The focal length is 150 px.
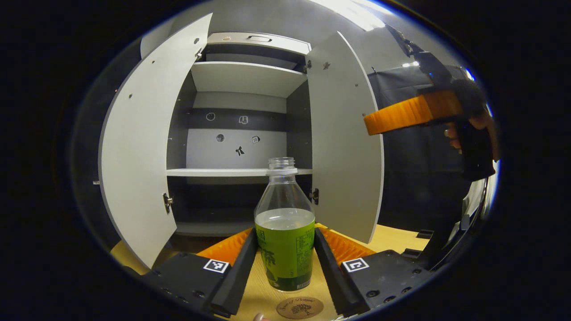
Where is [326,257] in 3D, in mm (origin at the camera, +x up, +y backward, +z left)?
(-80, -82, -31)

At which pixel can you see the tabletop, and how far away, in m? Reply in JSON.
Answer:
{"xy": [392, 238], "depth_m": 0.422}

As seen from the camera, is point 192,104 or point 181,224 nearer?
point 181,224

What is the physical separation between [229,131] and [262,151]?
20.2cm

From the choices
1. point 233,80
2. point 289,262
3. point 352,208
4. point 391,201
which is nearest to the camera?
point 289,262

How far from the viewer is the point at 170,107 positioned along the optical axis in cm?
28.0

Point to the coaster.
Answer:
[300, 307]

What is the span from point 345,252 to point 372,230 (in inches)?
10.99

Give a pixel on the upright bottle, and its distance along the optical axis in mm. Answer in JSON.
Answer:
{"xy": [286, 232], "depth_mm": 106}

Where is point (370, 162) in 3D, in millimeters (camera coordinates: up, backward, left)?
(1, -290, -197)

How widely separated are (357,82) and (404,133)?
2.833 feet

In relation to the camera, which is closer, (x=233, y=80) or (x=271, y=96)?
(x=233, y=80)

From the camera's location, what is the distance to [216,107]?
2.030 ft

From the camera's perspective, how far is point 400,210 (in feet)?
2.563

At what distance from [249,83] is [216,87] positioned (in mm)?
178

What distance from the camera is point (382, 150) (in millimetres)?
262

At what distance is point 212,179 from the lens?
60.7cm

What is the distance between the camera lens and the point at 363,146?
0.304m

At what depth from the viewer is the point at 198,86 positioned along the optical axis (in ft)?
1.703

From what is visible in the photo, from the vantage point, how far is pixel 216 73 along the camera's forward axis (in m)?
0.447
